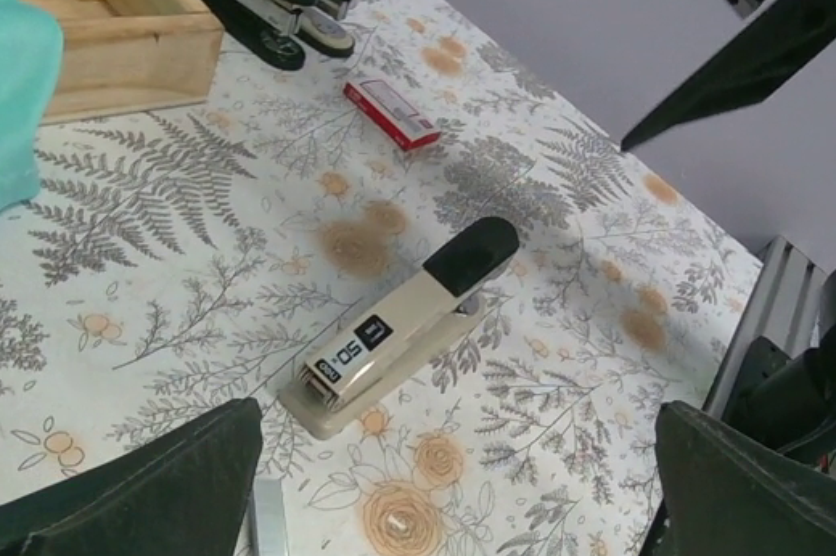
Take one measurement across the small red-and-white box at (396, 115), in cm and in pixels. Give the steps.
Physical span ≈ 7.1 cm
Endpoints: (358, 79), (425, 143)
Span in the image = √((425 − 358)² + (143 − 79)²) = 93 px
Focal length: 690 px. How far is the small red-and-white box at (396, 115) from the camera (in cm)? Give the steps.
Depth = focal length × physical span / span in the image = 690 × 7.1 / 93 = 52.7 cm
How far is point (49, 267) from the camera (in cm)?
31.3
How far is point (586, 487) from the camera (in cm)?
38.4
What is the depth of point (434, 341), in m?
0.39
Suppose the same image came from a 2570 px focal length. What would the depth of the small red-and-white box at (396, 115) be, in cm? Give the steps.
Depth = focal length × physical span / span in the image = 2570 × 7.1 / 93 = 196.2 cm
